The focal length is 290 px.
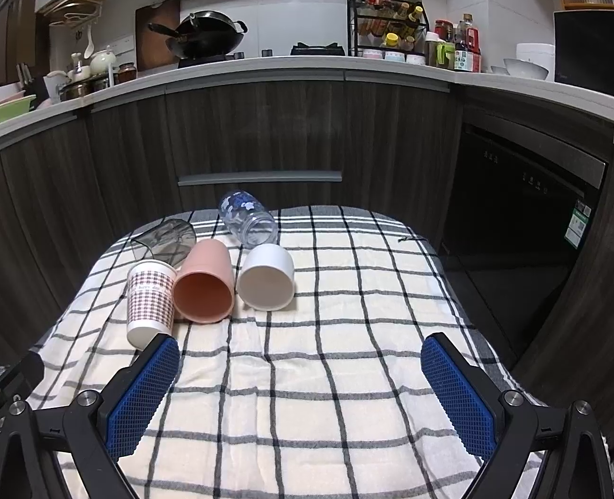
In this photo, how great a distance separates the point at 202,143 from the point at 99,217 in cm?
56.6

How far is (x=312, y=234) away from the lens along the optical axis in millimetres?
514

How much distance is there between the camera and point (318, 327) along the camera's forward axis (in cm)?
33.4

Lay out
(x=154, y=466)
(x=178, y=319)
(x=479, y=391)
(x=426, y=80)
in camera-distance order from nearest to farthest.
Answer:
1. (x=479, y=391)
2. (x=154, y=466)
3. (x=178, y=319)
4. (x=426, y=80)

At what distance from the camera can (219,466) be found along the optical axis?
186 mm

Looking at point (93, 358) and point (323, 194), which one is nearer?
point (93, 358)

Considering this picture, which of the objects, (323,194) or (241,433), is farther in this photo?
(323,194)

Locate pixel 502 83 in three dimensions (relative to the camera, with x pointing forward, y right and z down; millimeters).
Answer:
(519, 490, -412)

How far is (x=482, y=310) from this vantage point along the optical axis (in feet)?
2.53

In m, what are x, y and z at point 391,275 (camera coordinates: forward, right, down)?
(0.413, 0.123, 0.038)

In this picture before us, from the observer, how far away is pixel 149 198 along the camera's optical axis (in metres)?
1.01

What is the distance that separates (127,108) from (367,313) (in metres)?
1.03

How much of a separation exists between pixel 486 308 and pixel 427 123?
618 millimetres

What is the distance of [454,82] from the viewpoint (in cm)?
75.5

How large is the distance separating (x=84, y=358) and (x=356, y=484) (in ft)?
1.04

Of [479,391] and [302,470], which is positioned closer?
[479,391]

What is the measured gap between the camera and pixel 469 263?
2.824ft

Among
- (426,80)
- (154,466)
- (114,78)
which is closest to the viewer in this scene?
(154,466)

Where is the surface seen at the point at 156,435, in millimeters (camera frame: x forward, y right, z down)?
(202, -137, 171)

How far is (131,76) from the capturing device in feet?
3.62

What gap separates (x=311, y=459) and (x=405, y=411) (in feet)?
0.32

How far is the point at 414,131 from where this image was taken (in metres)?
0.88

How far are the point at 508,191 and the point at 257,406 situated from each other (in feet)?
2.45
